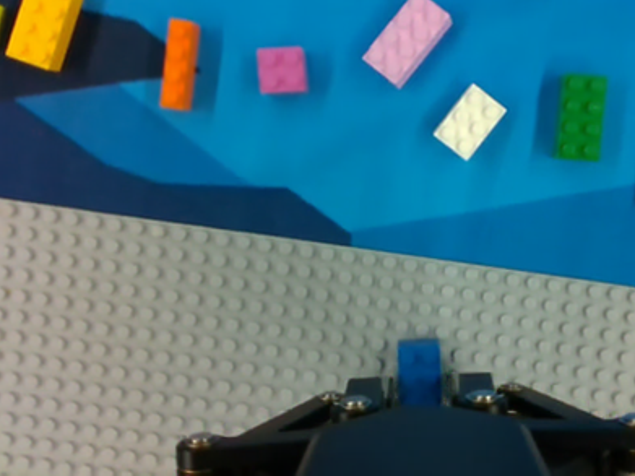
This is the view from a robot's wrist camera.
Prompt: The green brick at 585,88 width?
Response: Maybe 0.6 inches.

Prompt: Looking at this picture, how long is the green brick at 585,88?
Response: Around 1.2 inches, longest side.

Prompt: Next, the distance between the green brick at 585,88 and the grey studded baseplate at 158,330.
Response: Straight line: 7.4 inches.

